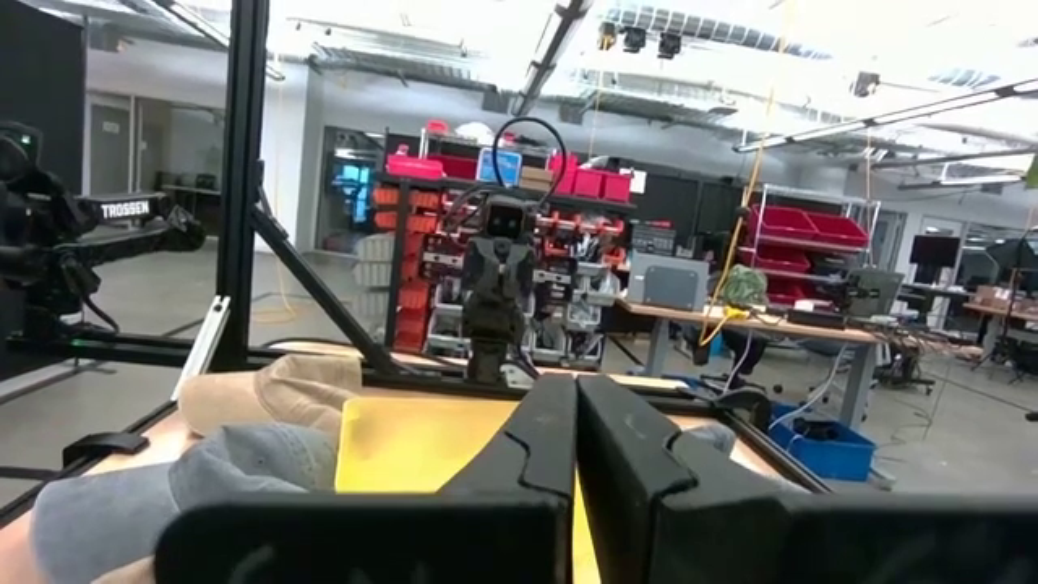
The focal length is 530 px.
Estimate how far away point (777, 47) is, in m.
3.502
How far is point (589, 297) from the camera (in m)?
2.063
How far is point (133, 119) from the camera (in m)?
4.249
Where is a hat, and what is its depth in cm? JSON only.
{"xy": [297, 391], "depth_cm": 55.7}
